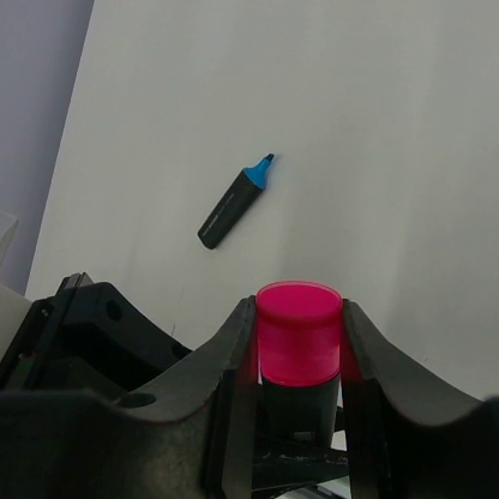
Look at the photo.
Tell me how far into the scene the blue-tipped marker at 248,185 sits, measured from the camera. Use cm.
38.6cm
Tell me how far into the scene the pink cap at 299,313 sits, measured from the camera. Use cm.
13.8cm
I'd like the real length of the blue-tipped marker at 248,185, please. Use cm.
9.8cm
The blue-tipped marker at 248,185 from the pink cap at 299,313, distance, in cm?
26.3cm
